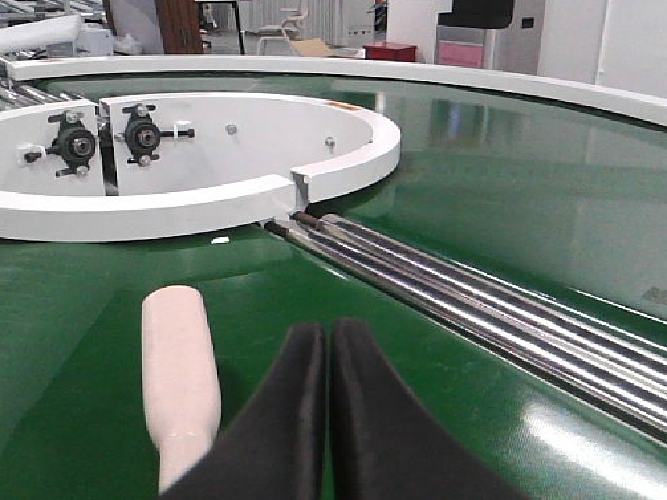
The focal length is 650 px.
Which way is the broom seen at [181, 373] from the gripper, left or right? Left, no doubt.
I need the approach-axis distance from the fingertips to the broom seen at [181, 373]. It's 7.1 inches.
